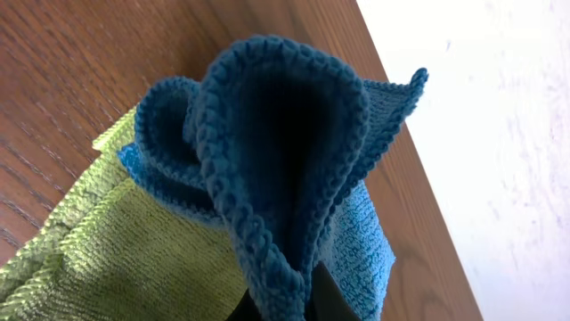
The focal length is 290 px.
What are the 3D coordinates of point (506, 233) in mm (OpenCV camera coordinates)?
(294, 97, 384)

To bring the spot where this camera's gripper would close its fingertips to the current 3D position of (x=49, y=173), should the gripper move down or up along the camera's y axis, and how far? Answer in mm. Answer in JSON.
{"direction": "up", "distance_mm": 28}

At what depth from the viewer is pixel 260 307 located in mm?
60

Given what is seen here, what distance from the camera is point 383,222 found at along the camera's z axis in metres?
0.305

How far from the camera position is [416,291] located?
34.8cm

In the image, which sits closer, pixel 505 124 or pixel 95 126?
pixel 95 126

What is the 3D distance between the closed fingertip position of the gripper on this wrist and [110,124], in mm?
115

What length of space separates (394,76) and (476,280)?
0.380m

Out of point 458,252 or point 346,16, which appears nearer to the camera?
point 346,16

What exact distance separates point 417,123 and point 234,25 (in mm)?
250

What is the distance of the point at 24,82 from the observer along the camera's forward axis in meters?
0.127

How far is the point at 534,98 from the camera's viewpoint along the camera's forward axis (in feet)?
0.890

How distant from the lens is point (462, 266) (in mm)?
468

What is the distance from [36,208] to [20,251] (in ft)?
0.063

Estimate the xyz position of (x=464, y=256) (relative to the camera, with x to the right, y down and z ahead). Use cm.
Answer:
(27.9, 15.0, 45.2)

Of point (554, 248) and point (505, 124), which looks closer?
point (505, 124)

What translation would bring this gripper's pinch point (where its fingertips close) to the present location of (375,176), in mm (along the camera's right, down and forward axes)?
(91, -17, 200)

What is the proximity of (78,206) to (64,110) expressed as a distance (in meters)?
0.046

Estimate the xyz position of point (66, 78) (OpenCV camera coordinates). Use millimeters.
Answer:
(-105, -39, 136)

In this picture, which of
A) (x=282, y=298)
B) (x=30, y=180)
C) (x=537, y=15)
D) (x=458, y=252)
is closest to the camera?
(x=282, y=298)

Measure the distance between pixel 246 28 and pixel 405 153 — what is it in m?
0.228

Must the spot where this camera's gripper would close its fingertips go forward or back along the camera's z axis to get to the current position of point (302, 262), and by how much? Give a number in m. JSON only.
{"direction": "back", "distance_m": 0.020}

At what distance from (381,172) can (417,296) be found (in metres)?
0.171

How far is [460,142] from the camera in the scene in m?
0.336

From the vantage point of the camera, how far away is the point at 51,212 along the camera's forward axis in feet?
0.429

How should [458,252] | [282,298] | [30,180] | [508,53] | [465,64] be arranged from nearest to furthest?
[282,298]
[30,180]
[508,53]
[465,64]
[458,252]

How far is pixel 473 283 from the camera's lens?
1.580 ft
